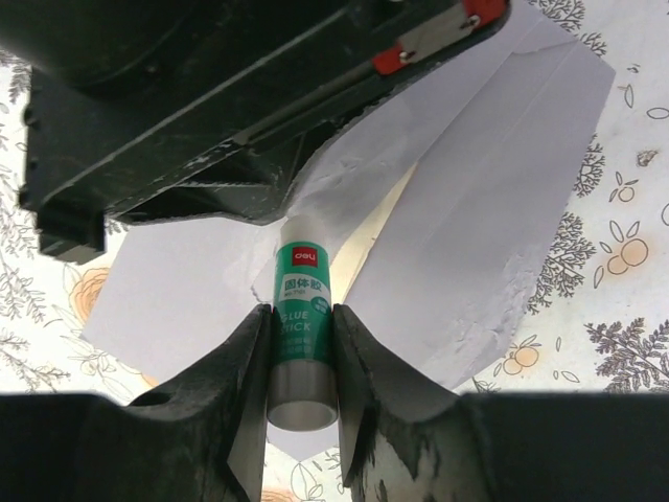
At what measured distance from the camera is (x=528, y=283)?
0.192 meters

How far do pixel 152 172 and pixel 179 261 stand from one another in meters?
0.126

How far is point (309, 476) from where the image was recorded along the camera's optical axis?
0.775 ft

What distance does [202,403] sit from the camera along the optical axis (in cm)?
6.7

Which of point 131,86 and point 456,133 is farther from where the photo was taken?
point 456,133

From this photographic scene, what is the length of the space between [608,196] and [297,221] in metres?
0.119

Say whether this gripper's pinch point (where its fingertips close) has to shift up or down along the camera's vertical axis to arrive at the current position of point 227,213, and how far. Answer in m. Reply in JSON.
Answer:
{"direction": "up", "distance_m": 0.033}

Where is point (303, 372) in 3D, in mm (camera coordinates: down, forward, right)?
(33, 121, -8)

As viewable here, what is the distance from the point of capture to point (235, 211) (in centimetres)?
16.1

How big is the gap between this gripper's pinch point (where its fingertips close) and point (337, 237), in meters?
0.050

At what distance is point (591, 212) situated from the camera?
0.593ft

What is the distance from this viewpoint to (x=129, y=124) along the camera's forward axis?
0.073 metres

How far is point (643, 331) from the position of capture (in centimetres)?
19.6

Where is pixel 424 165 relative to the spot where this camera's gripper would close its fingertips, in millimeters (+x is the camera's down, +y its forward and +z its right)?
(-53, 30, 45)

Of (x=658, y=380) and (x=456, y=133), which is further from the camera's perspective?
(x=658, y=380)

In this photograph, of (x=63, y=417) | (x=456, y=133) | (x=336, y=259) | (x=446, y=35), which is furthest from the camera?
(x=336, y=259)

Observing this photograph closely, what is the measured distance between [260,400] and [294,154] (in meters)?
0.070

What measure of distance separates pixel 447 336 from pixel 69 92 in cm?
17.0

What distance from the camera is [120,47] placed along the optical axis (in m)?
0.065

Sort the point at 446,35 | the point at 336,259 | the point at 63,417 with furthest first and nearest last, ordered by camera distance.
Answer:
the point at 336,259 > the point at 446,35 > the point at 63,417

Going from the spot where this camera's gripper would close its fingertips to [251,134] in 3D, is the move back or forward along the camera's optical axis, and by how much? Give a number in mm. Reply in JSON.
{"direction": "back", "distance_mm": 66}

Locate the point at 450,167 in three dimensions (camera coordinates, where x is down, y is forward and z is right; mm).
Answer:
(-32, 178, 44)

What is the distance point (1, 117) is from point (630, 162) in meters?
0.253

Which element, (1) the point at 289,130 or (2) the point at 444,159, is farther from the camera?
(2) the point at 444,159

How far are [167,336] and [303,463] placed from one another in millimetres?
98

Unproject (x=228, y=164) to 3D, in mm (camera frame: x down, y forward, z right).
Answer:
(-25, 127, -30)

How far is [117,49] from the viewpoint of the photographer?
6.6 centimetres
